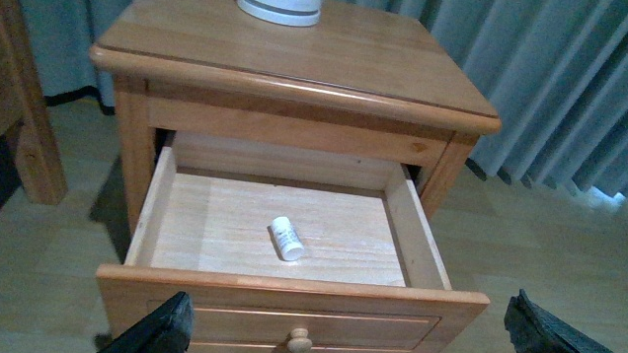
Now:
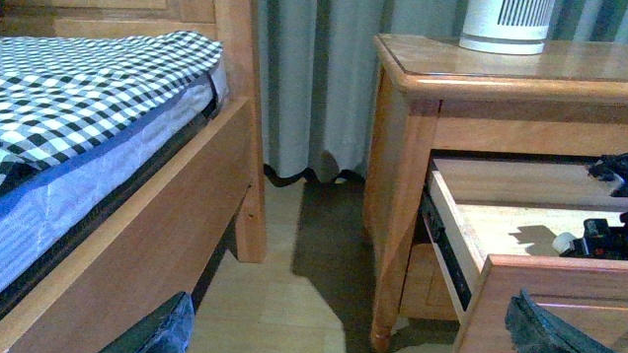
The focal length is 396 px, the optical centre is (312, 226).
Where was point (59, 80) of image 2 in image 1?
out of view
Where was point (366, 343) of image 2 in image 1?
hidden
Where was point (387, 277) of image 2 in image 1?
hidden
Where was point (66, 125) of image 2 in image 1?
out of view
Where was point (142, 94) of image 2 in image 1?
out of view
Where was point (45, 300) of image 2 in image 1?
out of view
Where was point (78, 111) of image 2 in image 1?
out of view
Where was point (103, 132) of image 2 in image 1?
out of view
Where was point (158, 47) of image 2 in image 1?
out of view
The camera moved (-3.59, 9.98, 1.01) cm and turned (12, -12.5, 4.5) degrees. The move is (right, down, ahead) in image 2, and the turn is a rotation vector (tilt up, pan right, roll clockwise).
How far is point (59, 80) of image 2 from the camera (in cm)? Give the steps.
In image 1: out of view, so can't triangulate
Depth by eye ≈ 37.8 cm
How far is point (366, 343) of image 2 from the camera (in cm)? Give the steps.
In image 1: hidden, so can't triangulate
Depth by eye ≈ 71.3 cm
